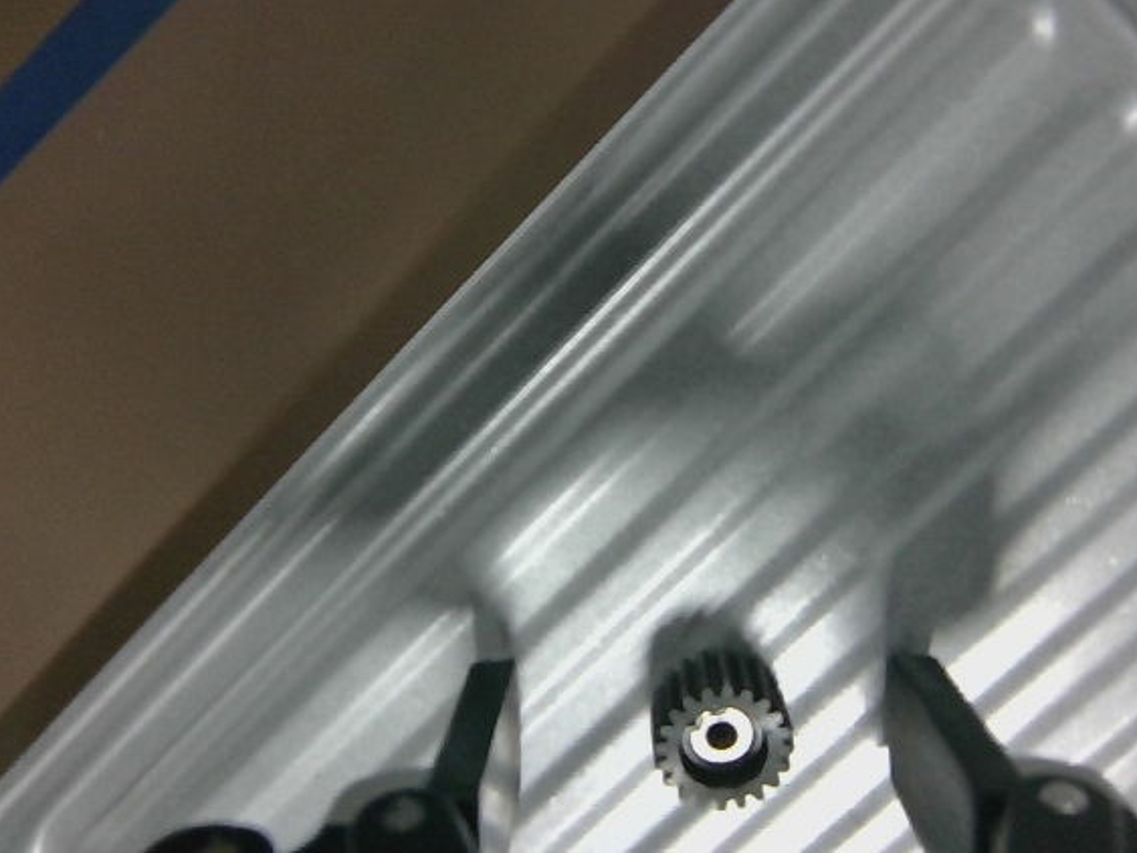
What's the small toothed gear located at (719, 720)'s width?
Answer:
Around 0.020 metres
